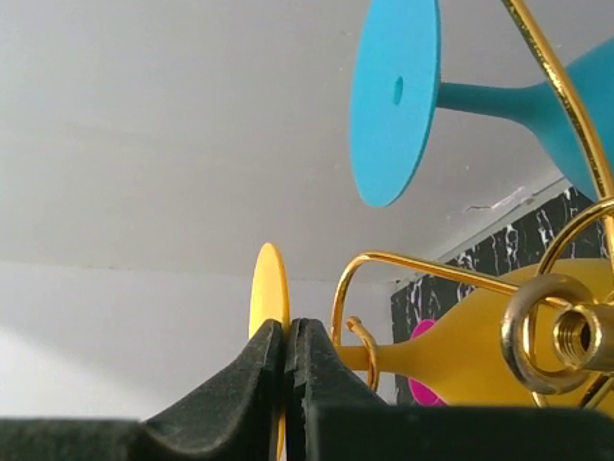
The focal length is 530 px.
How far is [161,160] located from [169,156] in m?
0.015

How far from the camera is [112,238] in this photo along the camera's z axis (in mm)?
816

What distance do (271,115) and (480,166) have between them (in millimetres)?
247

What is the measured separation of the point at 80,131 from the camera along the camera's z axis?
0.558 metres

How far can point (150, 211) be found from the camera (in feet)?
2.402

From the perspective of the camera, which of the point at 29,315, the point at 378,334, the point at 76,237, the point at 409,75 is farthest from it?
the point at 378,334

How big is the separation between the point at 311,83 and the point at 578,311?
41.1cm

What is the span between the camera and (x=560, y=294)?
0.328ft

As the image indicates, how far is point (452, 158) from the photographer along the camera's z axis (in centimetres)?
59.0

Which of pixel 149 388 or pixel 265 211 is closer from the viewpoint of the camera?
pixel 265 211

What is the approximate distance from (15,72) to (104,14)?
0.404 ft

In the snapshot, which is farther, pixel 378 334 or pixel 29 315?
pixel 378 334

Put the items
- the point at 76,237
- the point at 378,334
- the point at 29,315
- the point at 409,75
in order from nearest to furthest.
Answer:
1. the point at 409,75
2. the point at 76,237
3. the point at 29,315
4. the point at 378,334

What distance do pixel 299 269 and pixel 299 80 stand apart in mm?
517

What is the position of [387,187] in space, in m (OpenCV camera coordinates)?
(0.025, -0.013, 0.166)

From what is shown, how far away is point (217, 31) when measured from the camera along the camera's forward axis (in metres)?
0.427

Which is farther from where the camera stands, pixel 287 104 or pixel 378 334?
pixel 378 334

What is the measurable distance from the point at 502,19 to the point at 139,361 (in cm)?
74.6

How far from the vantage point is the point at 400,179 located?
0.516 ft

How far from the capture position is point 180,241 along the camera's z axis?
0.829 m

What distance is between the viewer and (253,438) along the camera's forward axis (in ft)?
0.251

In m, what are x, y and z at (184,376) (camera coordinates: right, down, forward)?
(-0.208, 0.249, 0.895)

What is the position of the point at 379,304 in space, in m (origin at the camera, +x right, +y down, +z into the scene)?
(0.141, 0.145, 1.025)
